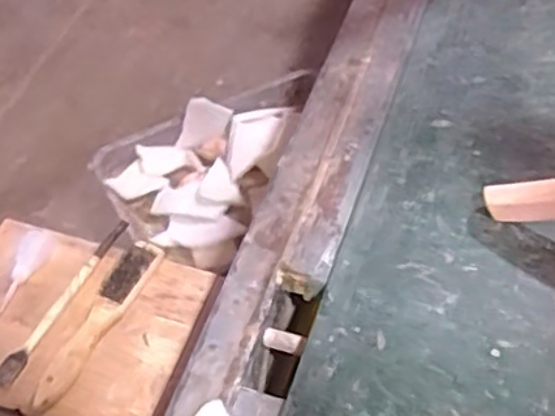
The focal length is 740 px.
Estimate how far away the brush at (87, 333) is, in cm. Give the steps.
Opposite edges: (151, 245), (32, 415)
Physical size across the view ≈ 20.1 cm
Size in the image = √((151 − 32)² + (415 − 245)²) = 208 px
Distance from the camera = focal length × physical size / size in the image = 740 × 20.1 / 208 = 71.5 cm
